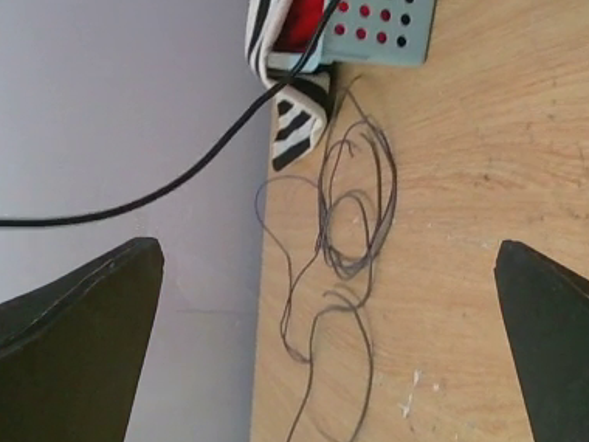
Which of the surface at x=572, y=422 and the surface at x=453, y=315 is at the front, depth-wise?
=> surface at x=572, y=422
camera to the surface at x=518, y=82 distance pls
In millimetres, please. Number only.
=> 317
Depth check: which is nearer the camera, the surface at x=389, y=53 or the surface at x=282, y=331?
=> surface at x=389, y=53
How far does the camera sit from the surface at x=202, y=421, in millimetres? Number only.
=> 820
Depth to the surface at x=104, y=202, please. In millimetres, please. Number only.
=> 785
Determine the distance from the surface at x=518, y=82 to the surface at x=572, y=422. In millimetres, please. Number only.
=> 253
